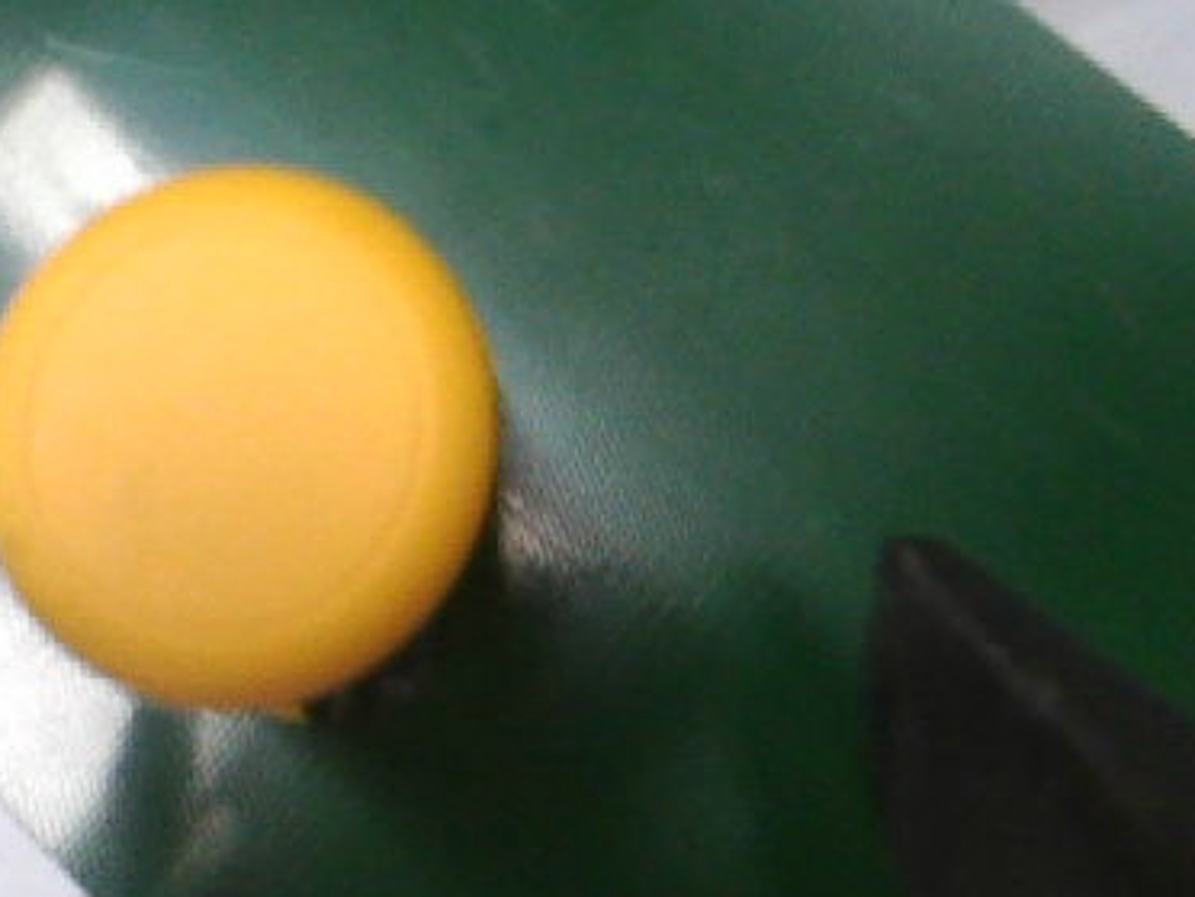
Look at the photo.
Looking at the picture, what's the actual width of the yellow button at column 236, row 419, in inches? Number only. 1.5
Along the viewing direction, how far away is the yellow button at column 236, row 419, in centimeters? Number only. 11.6
